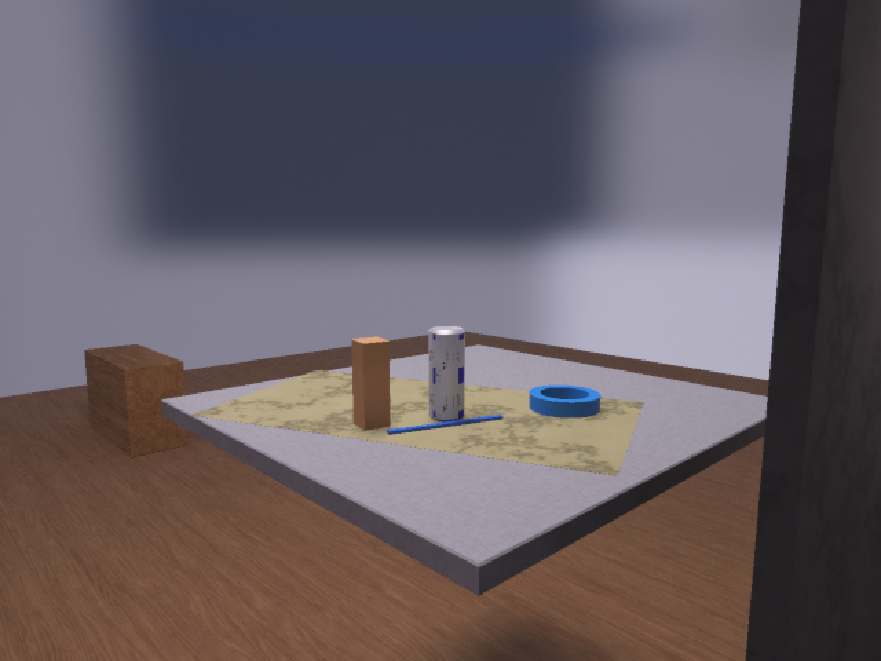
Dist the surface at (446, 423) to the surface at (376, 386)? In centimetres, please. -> ~11 centimeters
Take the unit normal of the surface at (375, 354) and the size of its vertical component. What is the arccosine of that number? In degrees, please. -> ~90°
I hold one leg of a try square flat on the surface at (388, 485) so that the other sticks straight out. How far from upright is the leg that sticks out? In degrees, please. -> ~0°
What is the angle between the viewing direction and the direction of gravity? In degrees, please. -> ~81°
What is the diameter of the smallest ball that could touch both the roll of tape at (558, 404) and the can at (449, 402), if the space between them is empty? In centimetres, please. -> ~11 centimeters
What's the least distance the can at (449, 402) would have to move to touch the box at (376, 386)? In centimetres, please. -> ~7 centimeters
